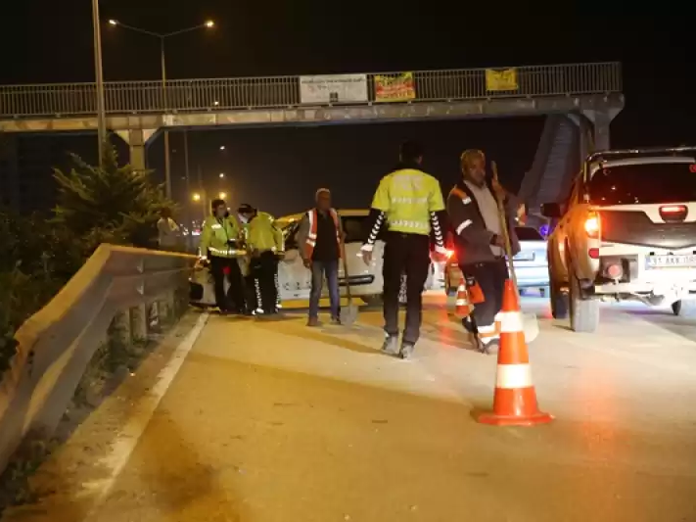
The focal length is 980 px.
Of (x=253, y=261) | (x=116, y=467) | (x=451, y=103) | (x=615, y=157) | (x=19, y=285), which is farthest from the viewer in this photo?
(x=451, y=103)

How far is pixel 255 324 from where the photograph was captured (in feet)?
43.6

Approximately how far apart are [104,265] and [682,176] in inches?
297

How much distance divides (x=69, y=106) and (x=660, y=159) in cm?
2809

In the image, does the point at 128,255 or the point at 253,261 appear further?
the point at 253,261

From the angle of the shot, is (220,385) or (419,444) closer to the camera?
(419,444)

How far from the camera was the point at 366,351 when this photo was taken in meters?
9.97

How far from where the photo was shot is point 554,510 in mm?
4558

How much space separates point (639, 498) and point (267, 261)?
413 inches

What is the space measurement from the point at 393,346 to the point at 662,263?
9.87 ft

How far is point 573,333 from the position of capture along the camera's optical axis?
11066 millimetres

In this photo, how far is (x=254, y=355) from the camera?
32.4ft

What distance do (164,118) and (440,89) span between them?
1020cm

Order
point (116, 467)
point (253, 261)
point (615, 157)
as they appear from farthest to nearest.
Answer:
1. point (253, 261)
2. point (615, 157)
3. point (116, 467)

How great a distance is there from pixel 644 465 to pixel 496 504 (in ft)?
3.49

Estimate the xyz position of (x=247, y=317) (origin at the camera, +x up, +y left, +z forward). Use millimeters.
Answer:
(-848, 1506, 14598)

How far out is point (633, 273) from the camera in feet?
33.8

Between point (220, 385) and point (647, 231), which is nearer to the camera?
point (220, 385)

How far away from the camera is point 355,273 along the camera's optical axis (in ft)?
52.3

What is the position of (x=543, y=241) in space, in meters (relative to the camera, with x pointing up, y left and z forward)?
(0.36, -3.57, 17.89)

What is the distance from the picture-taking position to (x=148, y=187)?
17957 millimetres

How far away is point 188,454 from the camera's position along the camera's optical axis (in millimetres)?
5720

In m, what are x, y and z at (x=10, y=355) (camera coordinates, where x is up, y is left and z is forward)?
(-0.45, 1.63, 4.70)
